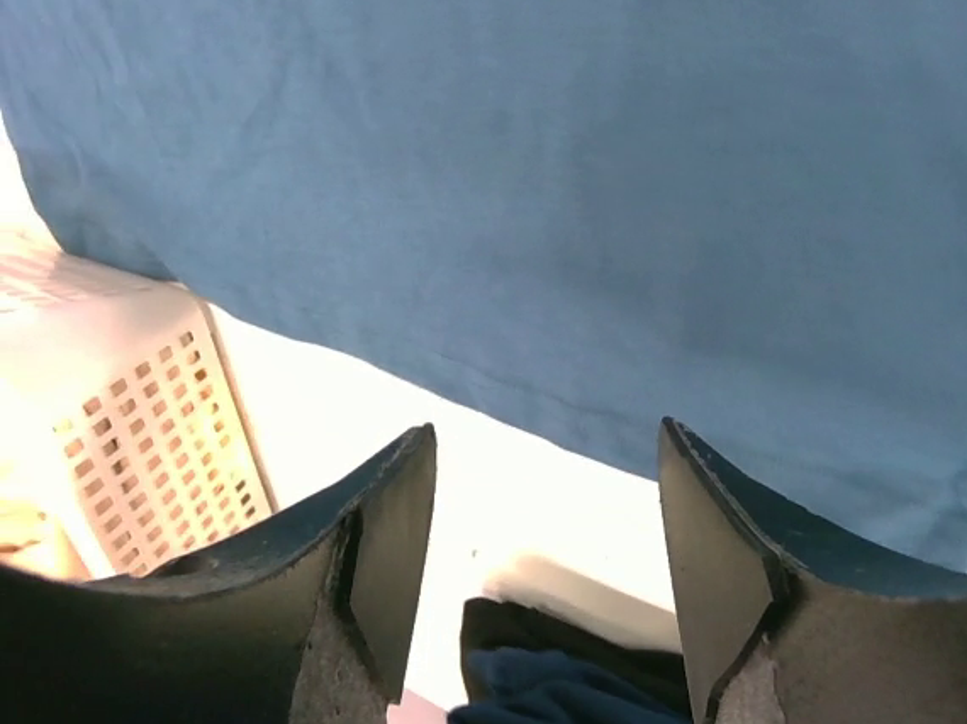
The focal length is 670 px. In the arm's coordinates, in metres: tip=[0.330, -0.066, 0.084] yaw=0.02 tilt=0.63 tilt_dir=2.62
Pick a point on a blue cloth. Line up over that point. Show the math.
Blue cloth: at (555, 706)
Going straight down, the gripper lands at: (671, 306)
Error right in the image ≈ -0.008 m
Error up in the image ≈ -0.146 m
Image right, in the arm's axes = (cos(yaw), sin(yaw)) = (cos(0.02), sin(0.02)) = (1.000, 0.020)
Image up, in the arm's axes = (-sin(yaw), cos(yaw)) = (-0.020, 1.000)
Move = error right * image right + error up * image up = -0.008 * (1.000, 0.020) + (-0.146) * (-0.020, 1.000) = (-0.005, -0.146) m
Target = tip + move = (0.330, -0.066) + (-0.005, -0.146) = (0.325, -0.212) m
Length of the move = sqrt((-0.005)^2 + (-0.146)^2) = 0.146 m
Lined up already (within 0.02 m)? 0.146 >= 0.02, so no
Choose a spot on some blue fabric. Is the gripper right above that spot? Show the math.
Blue fabric: at (749, 190)
Going straight down, the gripper lands at: (671, 306)
Error right in the image ≈ 0.018 m
Error up in the image ≈ 0.039 m
Image right, in the arm's axes = (cos(yaw), sin(yaw)) = (cos(0.02), sin(0.02)) = (1.000, 0.020)
Image up, in the arm's axes = (-sin(yaw), cos(yaw)) = (-0.020, 1.000)
Move = error right * image right + error up * image up = 0.018 * (1.000, 0.020) + 0.039 * (-0.020, 1.000) = (0.017, 0.039) m
Target = tip + move = (0.330, -0.066) + (0.017, 0.039) = (0.347, -0.027) m
Length of the move = sqrt(0.017^2 + 0.039^2) = 0.043 m
Lined up (within 0.02 m)? 0.043 >= 0.02, so no
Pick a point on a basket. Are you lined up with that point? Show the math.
Basket: at (122, 431)
Going straight down, the gripper lands at: (671, 306)
Error right in the image ≈ -0.216 m
Error up in the image ≈ -0.088 m
Image right, in the arm's axes = (cos(yaw), sin(yaw)) = (cos(0.02), sin(0.02)) = (1.000, 0.020)
Image up, in the arm's axes = (-sin(yaw), cos(yaw)) = (-0.020, 1.000)
Move = error right * image right + error up * image up = -0.216 * (1.000, 0.020) + (-0.088) * (-0.020, 1.000) = (-0.214, -0.092) m
Target = tip + move = (0.330, -0.066) + (-0.214, -0.092) = (0.116, -0.158) m
Length of the move = sqrt((-0.214)^2 + (-0.092)^2) = 0.233 m
Lined up (within 0.02 m)? 0.233 >= 0.02, so no
